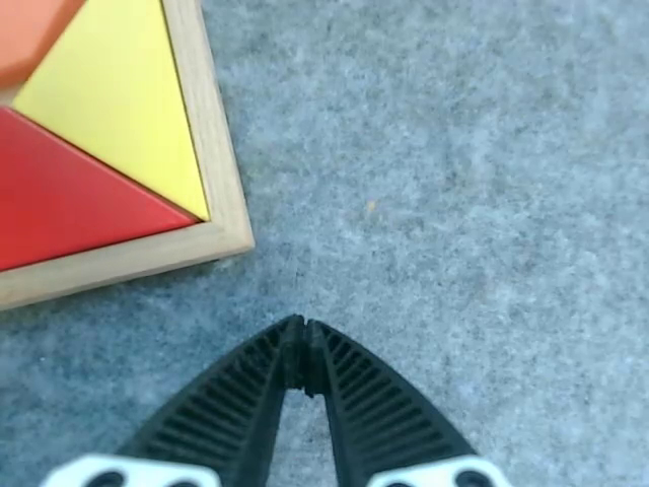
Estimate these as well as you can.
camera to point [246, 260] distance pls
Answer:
around 13.9 cm
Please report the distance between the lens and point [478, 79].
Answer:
around 14.8 cm
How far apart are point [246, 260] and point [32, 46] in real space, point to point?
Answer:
around 9.1 cm
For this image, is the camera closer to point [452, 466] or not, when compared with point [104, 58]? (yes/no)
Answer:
yes
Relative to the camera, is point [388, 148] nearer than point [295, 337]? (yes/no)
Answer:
no
